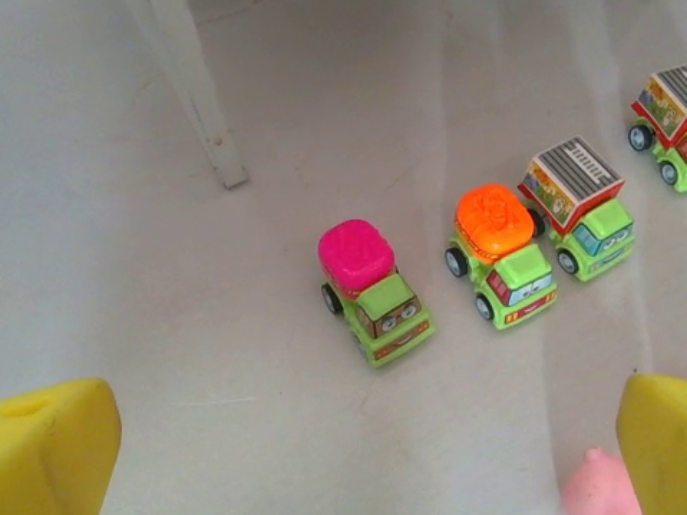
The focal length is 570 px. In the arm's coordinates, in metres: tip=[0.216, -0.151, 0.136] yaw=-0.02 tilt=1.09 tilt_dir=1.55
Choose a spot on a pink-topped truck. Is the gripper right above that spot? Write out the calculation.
Pink-topped truck: pixel (372, 290)
Spot straight below the gripper: (368, 512)
Offset right in the image ≈ 0.002 m
Offset up in the image ≈ 0.068 m
Image right, in the arm's axes = (cos(yaw), sin(yaw)) = (cos(-0.02), sin(-0.02)) = (1.000, -0.020)
Image up, in the arm's axes = (-sin(yaw), cos(yaw)) = (0.020, 1.000)
Move = offset right * image right + offset up * image up = 0.002 * (1.000, -0.020) + 0.068 * (0.020, 1.000) = (0.003, 0.068) m
New position = tip + move = (0.216, -0.151) + (0.003, 0.068) = (0.219, -0.083) m
Length of the move = sqrt(0.003^2 + 0.068^2) = 0.068 m
Lined up (within 0.02 m)? 0.068 >= 0.02, so no
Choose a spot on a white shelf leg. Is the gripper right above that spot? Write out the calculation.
White shelf leg: pixel (164, 25)
Spot straight below the gripper: (368, 512)
Offset right in the image ≈ -0.070 m
Offset up in the image ≈ 0.137 m
Image right, in the arm's axes = (cos(yaw), sin(yaw)) = (cos(-0.02), sin(-0.02)) = (1.000, -0.020)
Image up, in the arm's axes = (-sin(yaw), cos(yaw)) = (0.020, 1.000)
Move = offset right * image right + offset up * image up = -0.070 * (1.000, -0.020) + 0.137 * (0.020, 1.000) = (-0.067, 0.138) m
New position = tip + move = (0.216, -0.151) + (-0.067, 0.138) = (0.149, -0.013) m
Length of the move = sqrt((-0.067)^2 + 0.138^2) = 0.153 m
Lined up (within 0.02 m)? 0.153 >= 0.02, so no
